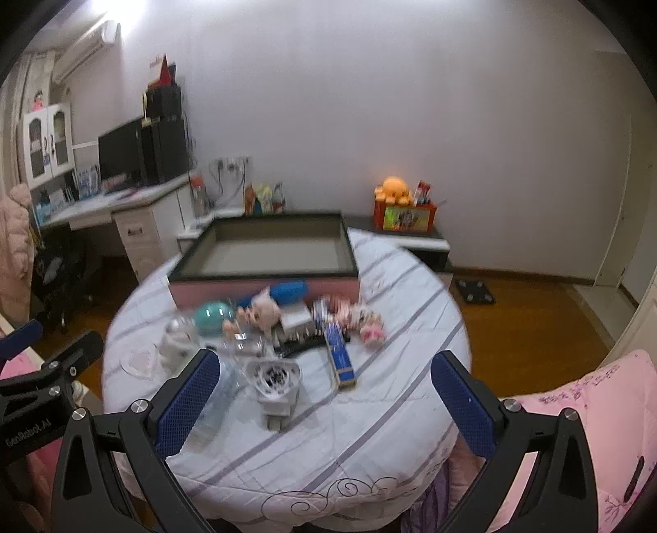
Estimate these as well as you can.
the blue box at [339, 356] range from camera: 10.6 inches.
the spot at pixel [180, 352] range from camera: 9.7 inches.
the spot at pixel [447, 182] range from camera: 52.4 inches.
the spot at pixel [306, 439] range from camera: 8.0 inches.
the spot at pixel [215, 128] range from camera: 47.7 inches.
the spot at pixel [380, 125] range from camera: 46.6 inches.
